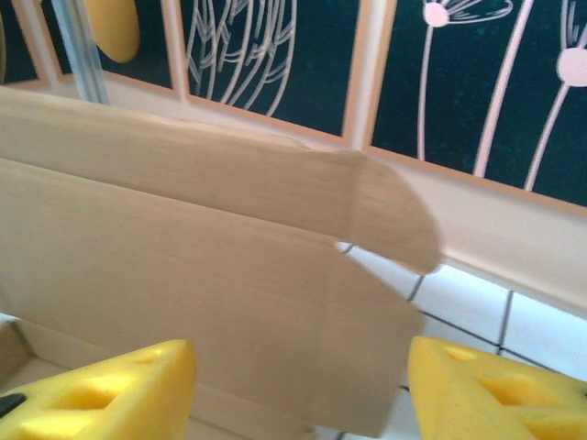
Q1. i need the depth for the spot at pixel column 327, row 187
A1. 145 mm.

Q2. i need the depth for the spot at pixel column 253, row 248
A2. 178 mm.

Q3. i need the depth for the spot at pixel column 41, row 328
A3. 303 mm.

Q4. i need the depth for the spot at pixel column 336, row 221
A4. 154 mm.

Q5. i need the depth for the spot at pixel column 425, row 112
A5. 441 mm.

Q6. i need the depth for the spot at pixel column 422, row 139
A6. 458 mm.

